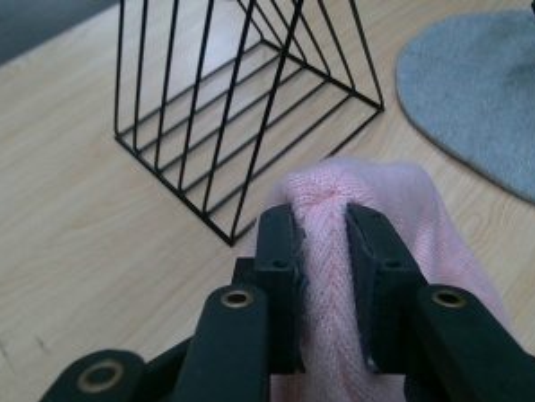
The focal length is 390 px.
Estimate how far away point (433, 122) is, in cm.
34.2
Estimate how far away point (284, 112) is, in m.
0.36
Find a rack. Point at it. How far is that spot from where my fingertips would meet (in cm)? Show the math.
Where the fingertips would meet: pixel (313, 241), depth: about 11.4 cm
Rack: pixel (250, 87), depth: about 38.4 cm
Ahead = object depth - fingertip depth = 38.4 - 11.4 = 27.0 cm
Right of the fingertips: about -4.0 cm
Down from the fingertips: about -13.4 cm
Distance = sqrt(ahead^2 + right^2 + down^2) = sqrt(27.0^2 + (-4.0)^2 + (-13.4)^2) = 30.4 cm
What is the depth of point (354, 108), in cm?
36.3
